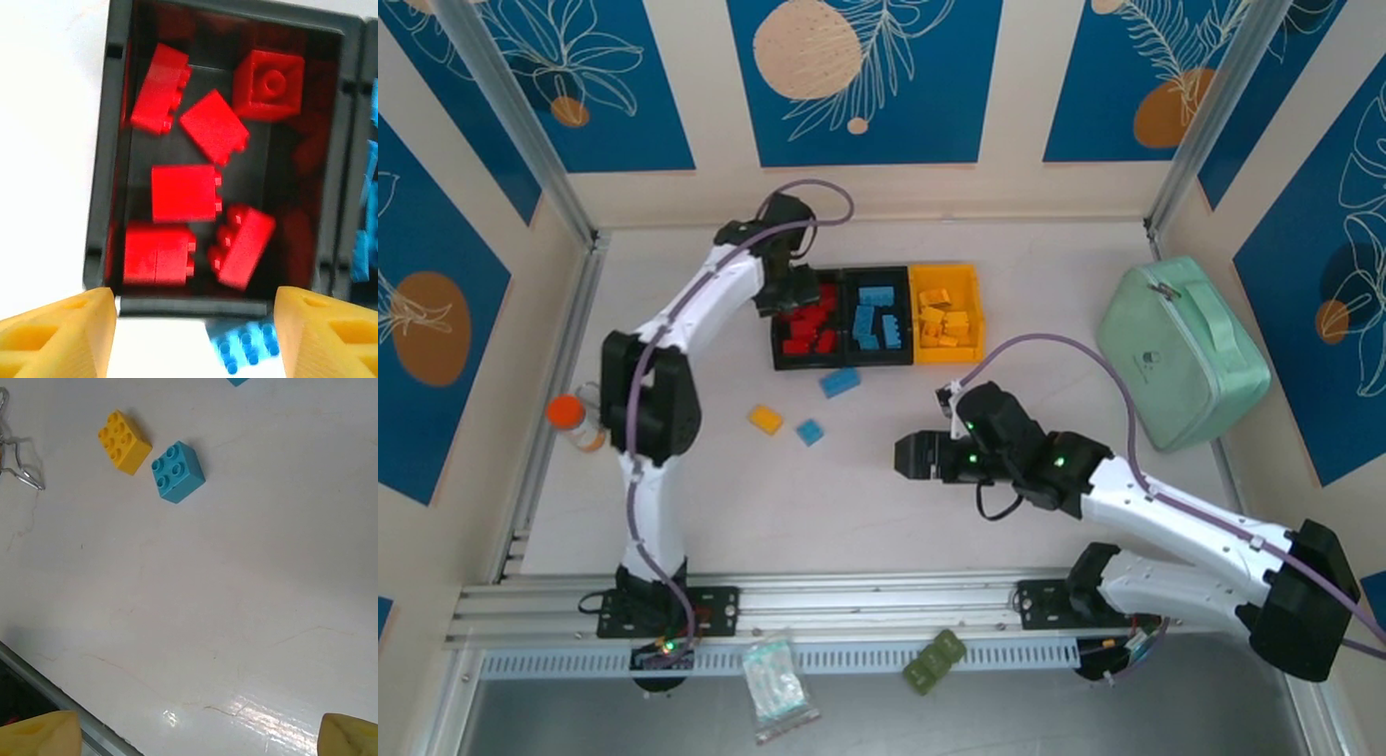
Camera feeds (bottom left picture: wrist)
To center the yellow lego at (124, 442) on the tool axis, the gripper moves 6.3 cm left and 5.4 cm up.
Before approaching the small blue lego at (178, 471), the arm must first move 1.5 cm left and 3.7 cm up.
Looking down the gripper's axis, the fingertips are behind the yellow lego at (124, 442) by 26.6 cm.
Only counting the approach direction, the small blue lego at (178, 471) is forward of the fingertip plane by 21.2 cm.
